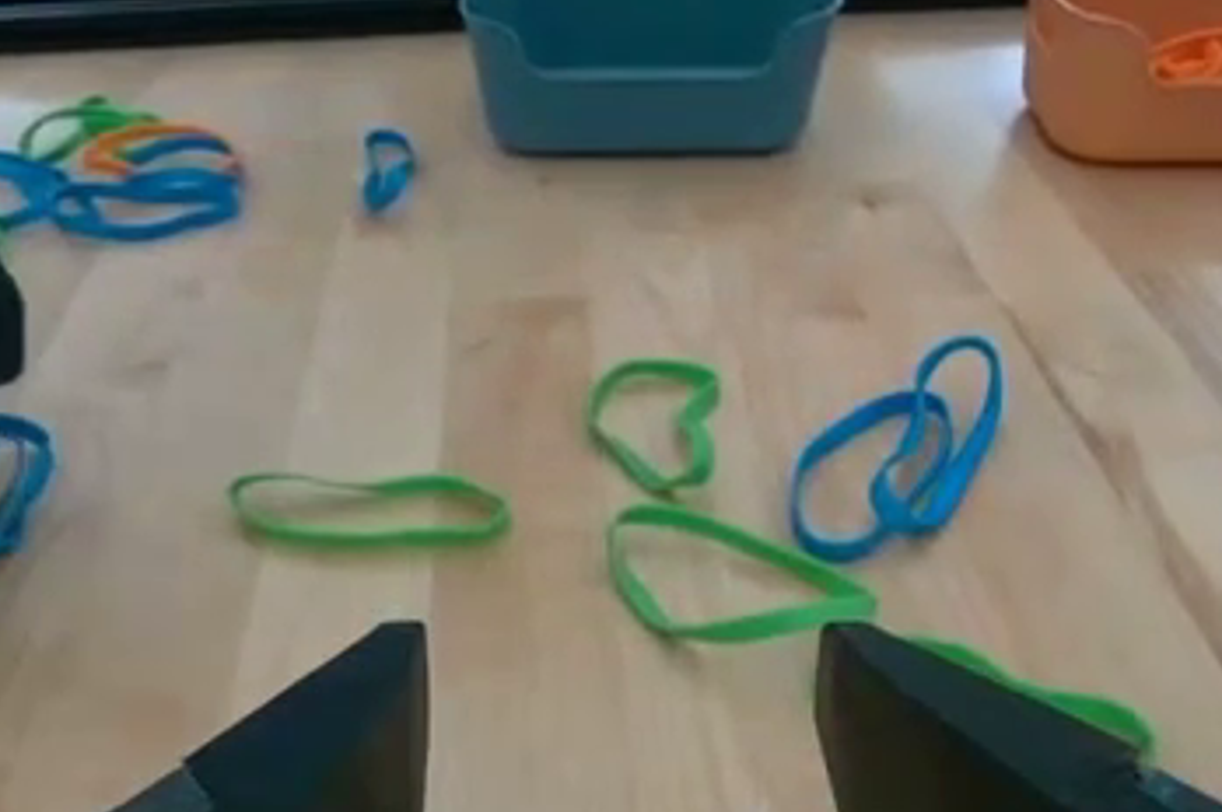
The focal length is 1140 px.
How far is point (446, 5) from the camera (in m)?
0.61
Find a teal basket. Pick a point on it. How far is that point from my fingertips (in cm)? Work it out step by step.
Where the fingertips would meet: at (633, 692), depth ~ 11.0 cm
Teal basket: at (646, 47), depth ~ 53.3 cm
Forward = object depth - fingertip depth = 53.3 - 11.0 = 42.3 cm
Right of the fingertips ~ 4.6 cm
Down from the fingertips ~ -23.0 cm
Straight-line distance = sqrt(forward**2 + right**2 + down**2) = sqrt(42.3**2 + 4.6**2 + (-23.0)**2) = 48.4 cm
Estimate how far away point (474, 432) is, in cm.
34.4
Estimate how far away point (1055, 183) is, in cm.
45.0
